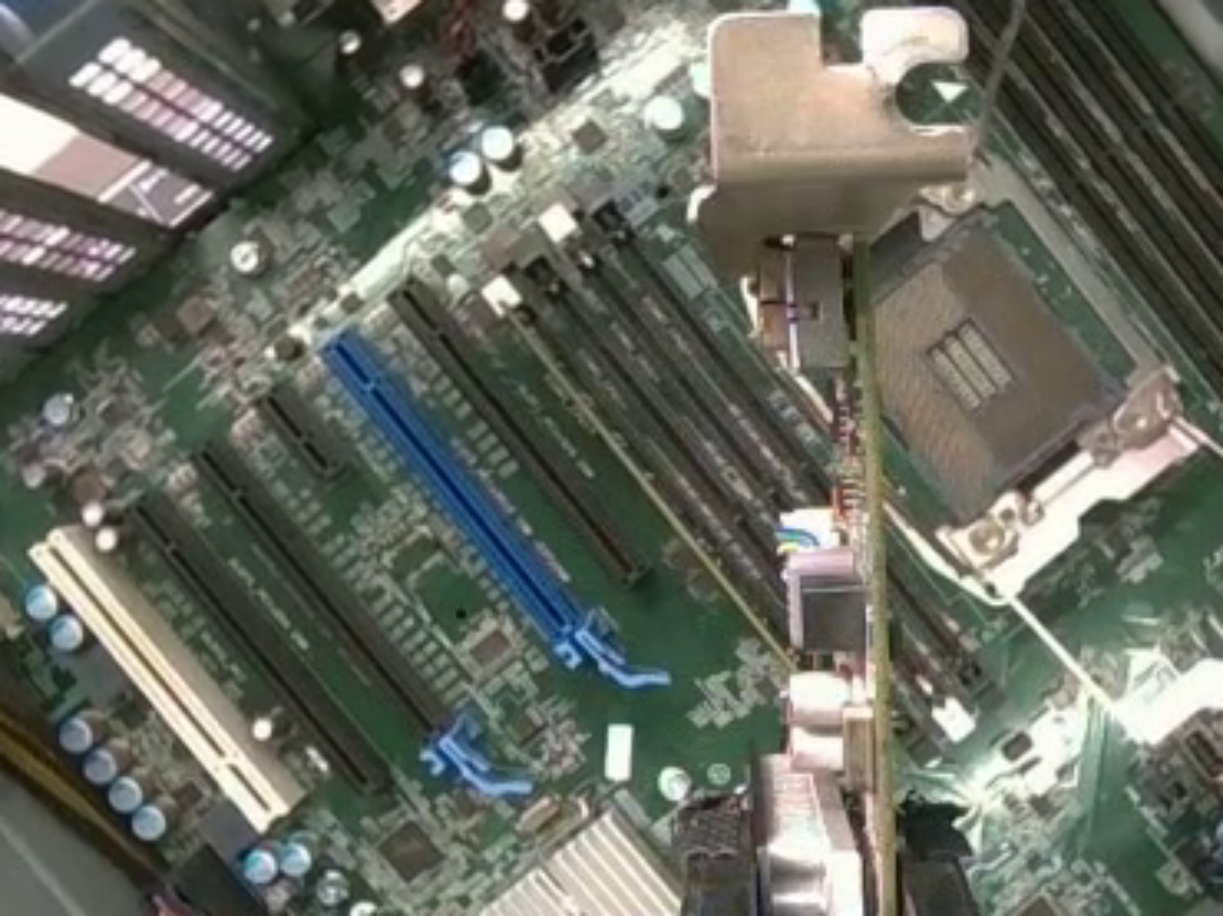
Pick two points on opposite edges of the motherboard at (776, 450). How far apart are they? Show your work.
Real span ≈ 30.5 cm
Edges: (247, 884), (1214, 93)
Span in the image = √((1214 − 247)² + (884 − 93)²) = 1249 px
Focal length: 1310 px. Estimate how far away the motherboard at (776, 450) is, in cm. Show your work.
Distance = focal length × real span ÷ span in the image = 1310 × 30.5 ÷ 1249 = 32.0 cm
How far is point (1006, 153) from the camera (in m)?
0.317
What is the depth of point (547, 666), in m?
0.319
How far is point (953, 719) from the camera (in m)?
0.305
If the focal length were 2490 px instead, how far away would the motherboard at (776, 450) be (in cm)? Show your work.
Distance = focal length × real span ÷ span in the image = 2490 × 30.5 ÷ 1249 = 60.8 cm
